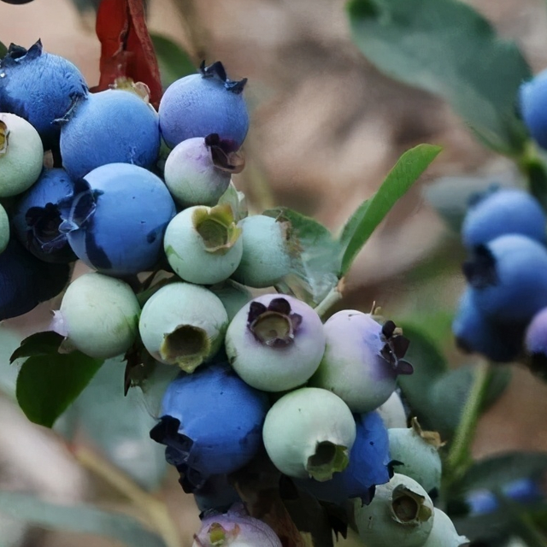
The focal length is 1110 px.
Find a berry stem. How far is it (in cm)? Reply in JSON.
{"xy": [468, 423], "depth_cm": 24.1}
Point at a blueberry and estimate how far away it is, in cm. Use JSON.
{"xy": [209, 424], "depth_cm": 13.8}
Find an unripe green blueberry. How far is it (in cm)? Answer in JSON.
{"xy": [361, 360], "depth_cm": 14.0}
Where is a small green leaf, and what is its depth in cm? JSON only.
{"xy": [383, 201], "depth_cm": 17.2}
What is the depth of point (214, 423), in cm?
13.8
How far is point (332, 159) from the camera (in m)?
0.339
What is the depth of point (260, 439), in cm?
14.2
